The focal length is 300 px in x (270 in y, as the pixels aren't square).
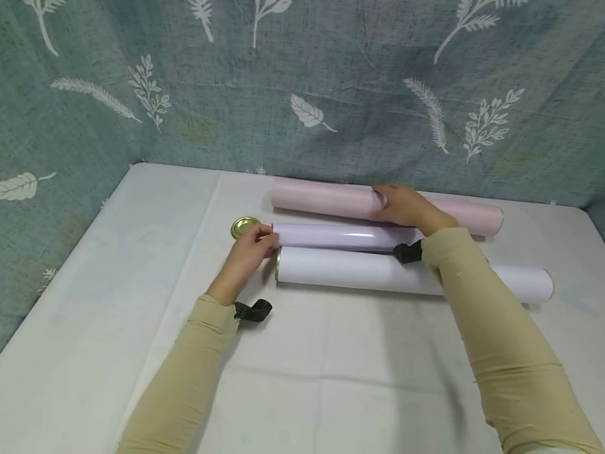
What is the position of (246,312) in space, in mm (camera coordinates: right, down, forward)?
(-83, 138, 444)

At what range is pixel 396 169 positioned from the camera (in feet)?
2.104

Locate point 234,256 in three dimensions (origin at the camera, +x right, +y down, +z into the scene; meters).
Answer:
(-0.104, 0.049, 0.460)

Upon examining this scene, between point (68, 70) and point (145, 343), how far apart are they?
1.615ft

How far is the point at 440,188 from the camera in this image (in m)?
0.669

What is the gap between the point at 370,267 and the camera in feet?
1.589

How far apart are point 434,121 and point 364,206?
0.218 metres

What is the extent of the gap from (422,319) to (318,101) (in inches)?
17.79

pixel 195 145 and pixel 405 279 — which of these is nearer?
pixel 405 279

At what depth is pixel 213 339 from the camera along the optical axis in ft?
1.315

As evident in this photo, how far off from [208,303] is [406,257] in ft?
0.986

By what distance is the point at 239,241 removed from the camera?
0.486m

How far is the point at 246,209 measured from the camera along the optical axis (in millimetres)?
623

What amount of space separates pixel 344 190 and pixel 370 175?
10.2 cm

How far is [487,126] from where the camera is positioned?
0.560 meters

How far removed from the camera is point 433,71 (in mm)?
500

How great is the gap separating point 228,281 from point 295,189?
25.0cm

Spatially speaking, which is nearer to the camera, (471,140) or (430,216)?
(430,216)

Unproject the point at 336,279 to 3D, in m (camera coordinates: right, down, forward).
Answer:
(0.055, 0.094, 0.492)

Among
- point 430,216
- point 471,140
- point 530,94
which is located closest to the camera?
point 430,216

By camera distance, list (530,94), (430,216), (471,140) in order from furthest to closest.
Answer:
(471,140)
(530,94)
(430,216)

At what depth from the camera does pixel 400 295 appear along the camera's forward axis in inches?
20.61
